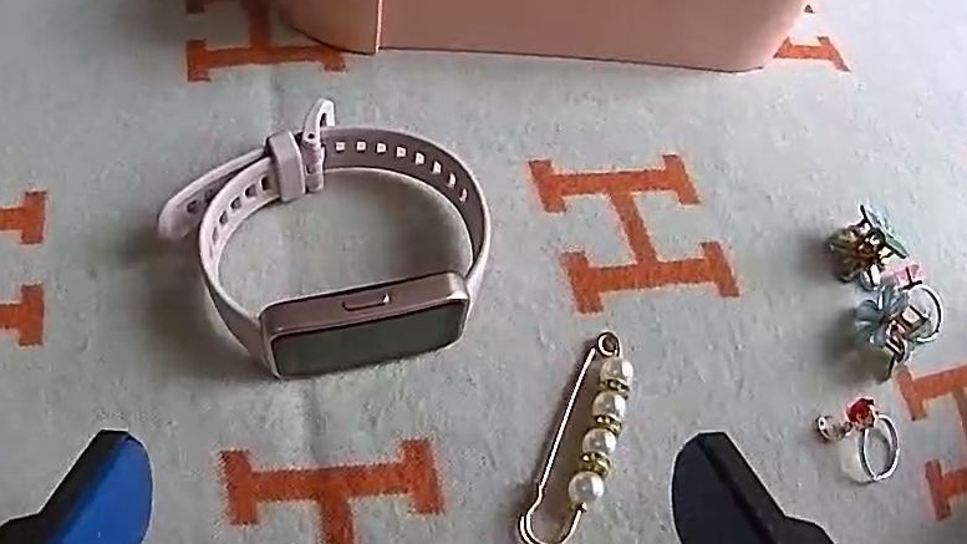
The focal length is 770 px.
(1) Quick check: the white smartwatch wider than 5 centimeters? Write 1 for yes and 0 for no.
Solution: 1
